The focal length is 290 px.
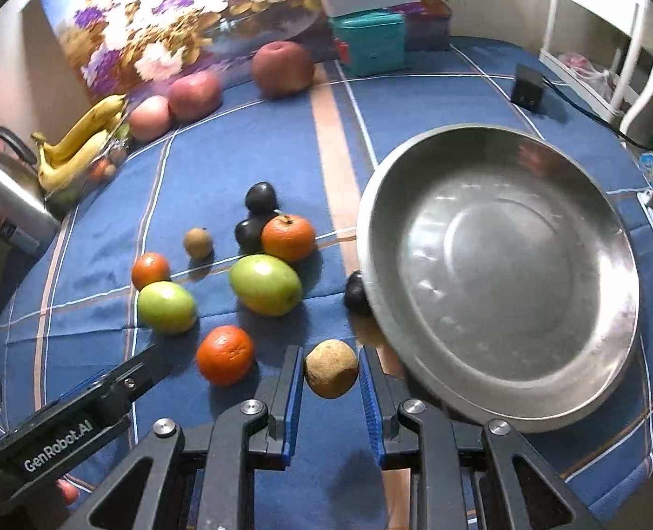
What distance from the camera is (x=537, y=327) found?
0.512ft

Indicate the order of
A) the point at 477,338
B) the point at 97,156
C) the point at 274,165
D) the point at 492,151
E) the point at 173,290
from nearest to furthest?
1. the point at 477,338
2. the point at 173,290
3. the point at 492,151
4. the point at 274,165
5. the point at 97,156

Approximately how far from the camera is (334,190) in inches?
9.03

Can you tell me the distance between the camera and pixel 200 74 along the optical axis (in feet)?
0.98

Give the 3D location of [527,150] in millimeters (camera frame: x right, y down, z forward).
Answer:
(179, -106, 193)

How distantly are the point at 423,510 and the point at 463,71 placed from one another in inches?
17.54

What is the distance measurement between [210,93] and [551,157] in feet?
1.31

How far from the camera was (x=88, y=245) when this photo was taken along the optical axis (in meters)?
0.28

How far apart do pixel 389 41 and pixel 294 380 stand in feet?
1.23

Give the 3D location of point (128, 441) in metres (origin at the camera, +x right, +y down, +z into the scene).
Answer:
(-0.172, 0.148, 0.165)

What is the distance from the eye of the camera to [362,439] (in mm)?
149

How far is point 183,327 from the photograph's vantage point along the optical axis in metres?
0.19

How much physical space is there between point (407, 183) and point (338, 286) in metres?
0.09

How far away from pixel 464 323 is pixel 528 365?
5.7 centimetres

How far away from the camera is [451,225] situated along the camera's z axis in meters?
0.20

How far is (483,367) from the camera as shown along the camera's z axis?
154 mm

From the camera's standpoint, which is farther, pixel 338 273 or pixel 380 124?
pixel 380 124

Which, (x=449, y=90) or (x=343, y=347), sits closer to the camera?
(x=343, y=347)

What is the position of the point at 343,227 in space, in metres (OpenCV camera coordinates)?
(0.012, -0.028, 0.213)

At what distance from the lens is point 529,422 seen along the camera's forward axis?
0.11 metres

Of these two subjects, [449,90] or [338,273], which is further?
[449,90]

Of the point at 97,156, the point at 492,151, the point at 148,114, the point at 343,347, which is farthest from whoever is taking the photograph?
the point at 148,114

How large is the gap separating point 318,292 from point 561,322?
184mm
